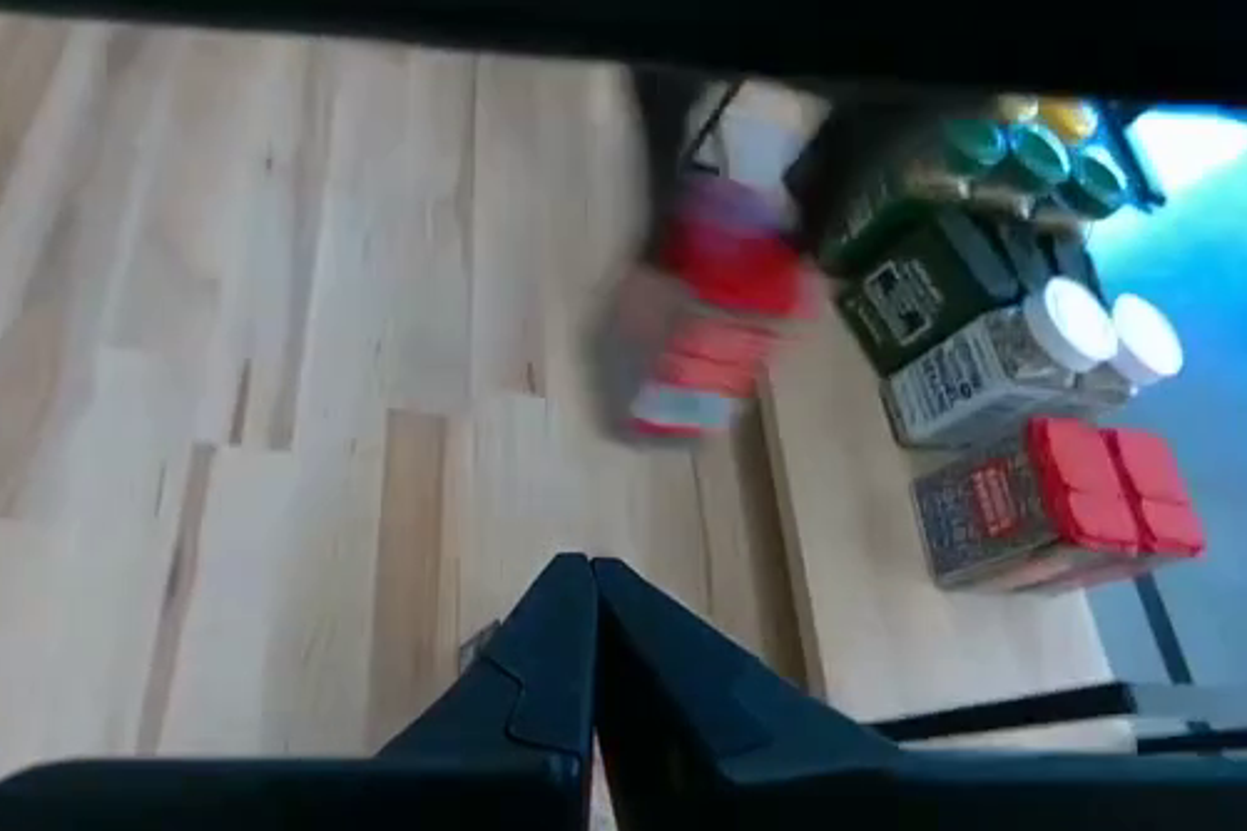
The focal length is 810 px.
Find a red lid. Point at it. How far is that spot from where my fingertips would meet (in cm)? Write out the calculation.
Where the fingertips would meet: at (587, 591), depth ≈ 10.9 cm
Red lid: at (735, 259), depth ≈ 26.9 cm
Ahead = object depth - fingertip depth = 26.9 - 10.9 = 16.0 cm
Right of the fingertips ≈ 6.5 cm
Down from the fingertips ≈ -8.3 cm
Total distance = √(ahead² + right² + down²) = √(16.0² + 6.5² + (-8.3)²) = 19.2 cm
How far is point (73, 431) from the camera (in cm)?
35.0
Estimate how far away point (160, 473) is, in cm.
35.6
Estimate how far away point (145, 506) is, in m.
0.35
